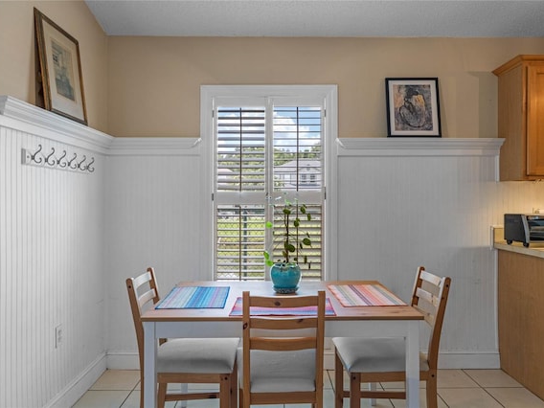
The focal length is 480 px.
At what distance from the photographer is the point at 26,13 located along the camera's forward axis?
2422mm

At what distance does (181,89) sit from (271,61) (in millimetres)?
695

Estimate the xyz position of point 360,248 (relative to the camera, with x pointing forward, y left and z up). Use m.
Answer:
(3.55, -0.65, -0.33)

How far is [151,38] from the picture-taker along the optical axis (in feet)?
11.8

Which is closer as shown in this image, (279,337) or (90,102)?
(279,337)

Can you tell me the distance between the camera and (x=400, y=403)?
294 centimetres

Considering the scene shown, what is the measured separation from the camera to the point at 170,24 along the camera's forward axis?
134 inches

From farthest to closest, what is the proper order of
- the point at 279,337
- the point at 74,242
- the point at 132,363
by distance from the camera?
the point at 132,363
the point at 74,242
the point at 279,337

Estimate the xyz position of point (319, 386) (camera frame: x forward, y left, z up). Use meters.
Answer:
(2.09, -0.21, -0.79)

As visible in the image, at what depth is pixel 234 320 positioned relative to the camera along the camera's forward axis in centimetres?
210

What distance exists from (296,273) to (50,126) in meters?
1.51

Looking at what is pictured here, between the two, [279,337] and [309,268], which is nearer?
[279,337]

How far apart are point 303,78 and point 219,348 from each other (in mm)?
2056

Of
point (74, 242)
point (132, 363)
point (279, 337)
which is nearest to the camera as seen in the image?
point (279, 337)

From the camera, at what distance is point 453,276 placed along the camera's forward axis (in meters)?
3.56

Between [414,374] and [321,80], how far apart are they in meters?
2.21

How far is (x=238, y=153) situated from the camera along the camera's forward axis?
141 inches

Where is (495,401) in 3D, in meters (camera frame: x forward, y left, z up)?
(2.96, -1.37, -1.22)

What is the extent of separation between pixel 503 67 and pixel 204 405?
3.02 m

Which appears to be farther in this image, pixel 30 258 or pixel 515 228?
pixel 515 228

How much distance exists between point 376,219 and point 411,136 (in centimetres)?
66

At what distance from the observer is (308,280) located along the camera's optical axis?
361cm

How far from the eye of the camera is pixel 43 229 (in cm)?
258
